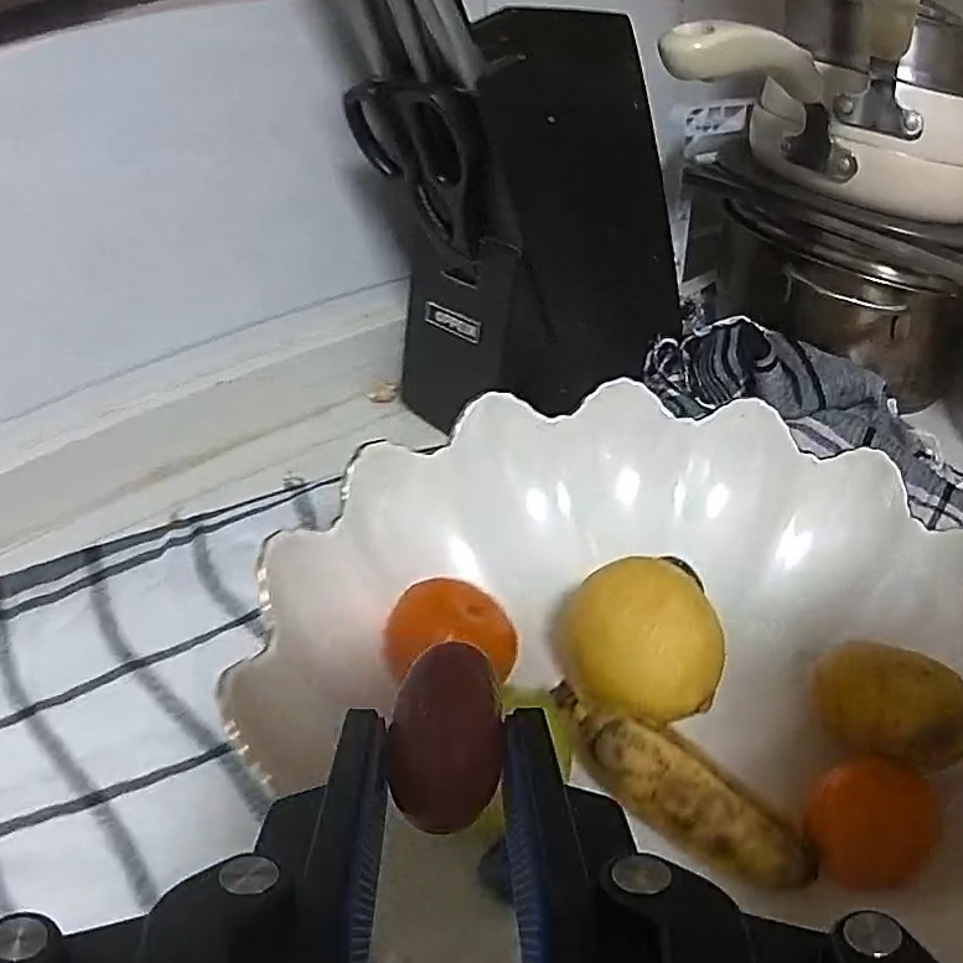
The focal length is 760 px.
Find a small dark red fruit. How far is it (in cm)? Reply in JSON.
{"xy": [448, 739], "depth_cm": 11.4}
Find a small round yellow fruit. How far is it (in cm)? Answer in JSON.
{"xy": [640, 638], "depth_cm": 24.7}
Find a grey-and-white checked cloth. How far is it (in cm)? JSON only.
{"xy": [20, 745], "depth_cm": 27.7}
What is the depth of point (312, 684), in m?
0.253
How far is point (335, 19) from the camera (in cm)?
33.5
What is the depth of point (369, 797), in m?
0.093
